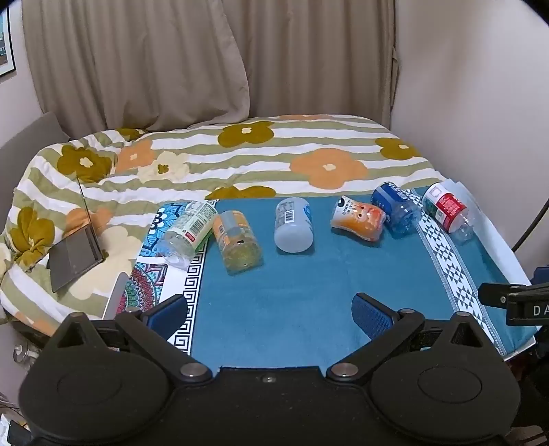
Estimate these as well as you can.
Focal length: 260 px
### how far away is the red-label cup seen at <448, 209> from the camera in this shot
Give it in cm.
about 39.7 cm

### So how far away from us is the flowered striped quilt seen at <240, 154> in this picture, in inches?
about 39.8 in

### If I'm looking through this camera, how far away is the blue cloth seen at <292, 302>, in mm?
about 350 mm

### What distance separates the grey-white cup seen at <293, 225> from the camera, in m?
about 0.375 m

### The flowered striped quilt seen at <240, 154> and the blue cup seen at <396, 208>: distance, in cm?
about 75.8 cm

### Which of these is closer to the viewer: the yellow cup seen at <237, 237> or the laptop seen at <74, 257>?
the yellow cup

